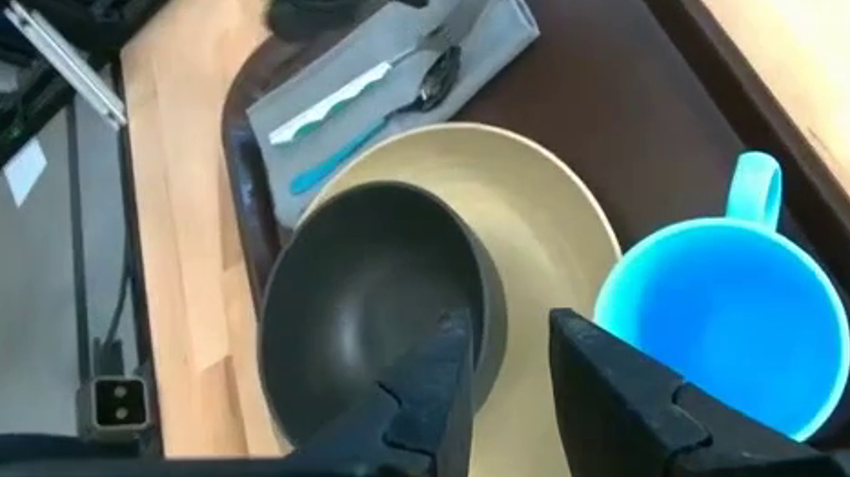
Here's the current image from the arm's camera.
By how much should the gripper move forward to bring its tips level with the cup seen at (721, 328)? 14 centimeters
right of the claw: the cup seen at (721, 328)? Yes
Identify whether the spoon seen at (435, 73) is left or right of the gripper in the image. Left
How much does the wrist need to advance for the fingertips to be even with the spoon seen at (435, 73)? 33 centimeters
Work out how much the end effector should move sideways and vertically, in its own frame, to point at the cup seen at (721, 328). Right by 11 centimeters, down by 8 centimeters
